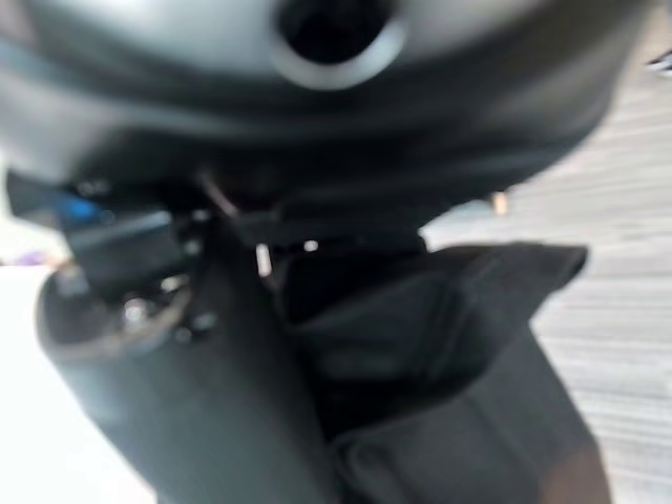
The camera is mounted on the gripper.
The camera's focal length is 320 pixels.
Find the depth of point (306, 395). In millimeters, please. 90 mm
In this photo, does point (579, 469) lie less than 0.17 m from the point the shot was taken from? yep
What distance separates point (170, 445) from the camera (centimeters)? 6.4 cm
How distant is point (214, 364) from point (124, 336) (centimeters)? 1.7 cm
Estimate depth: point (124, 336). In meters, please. 0.057 m
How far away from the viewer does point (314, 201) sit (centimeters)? 6.7 cm
